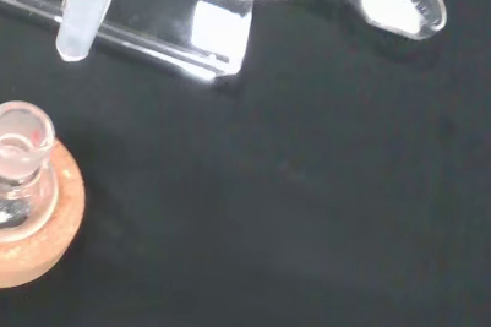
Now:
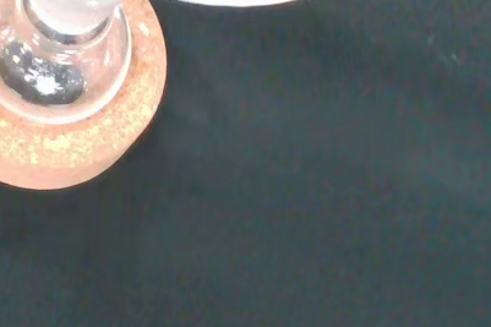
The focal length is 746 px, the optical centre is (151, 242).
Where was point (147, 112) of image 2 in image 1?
[72, 229]
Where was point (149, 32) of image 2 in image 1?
[71, 175]
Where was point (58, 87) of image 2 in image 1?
[8, 216]
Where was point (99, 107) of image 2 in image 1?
[38, 227]
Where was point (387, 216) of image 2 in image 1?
[259, 295]
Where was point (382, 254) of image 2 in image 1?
[258, 323]
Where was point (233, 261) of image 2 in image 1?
out of view
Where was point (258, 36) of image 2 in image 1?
[155, 172]
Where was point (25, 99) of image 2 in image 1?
out of view
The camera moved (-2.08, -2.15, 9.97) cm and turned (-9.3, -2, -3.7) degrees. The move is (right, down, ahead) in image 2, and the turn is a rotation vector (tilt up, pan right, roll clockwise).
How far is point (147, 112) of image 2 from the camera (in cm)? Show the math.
In image 1: (72, 229)
Lens distortion: small
Without the rotation = (72, 229) rotated by (9.3, 2, 3.7) degrees = (102, 102)
Parallax in x = 102 − 147 = -45 px
Pixels from centre = 102 − 151 = -49 px
Depth = (focal length × move right − pixels from centre × move ahead) ÷ parallax = (746 × (-2.08) − (-49) × 9.97) ÷ (-45) = (-1551.68 − (-488.53)) ÷ (-45) = -1063.15 ÷ (-45) = 23.6 cm
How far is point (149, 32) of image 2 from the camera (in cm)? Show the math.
In image 1: (71, 175)
Lens distortion: small
Without the rotation = (71, 175) rotated by (9.3, 2, 3.7) degrees = (104, 46)
Parallax in x = 104 − 149 = -45 px
Pixels from centre = 104 − 151 = -47 px
Depth = (focal length × move right − pixels from centre × move ahead) ÷ parallax = (746 × (-2.08) − (-47) × 9.97) ÷ (-45) = (-1551.68 − (-468.59)) ÷ (-45) = -1083.09 ÷ (-45) = 24.1 cm
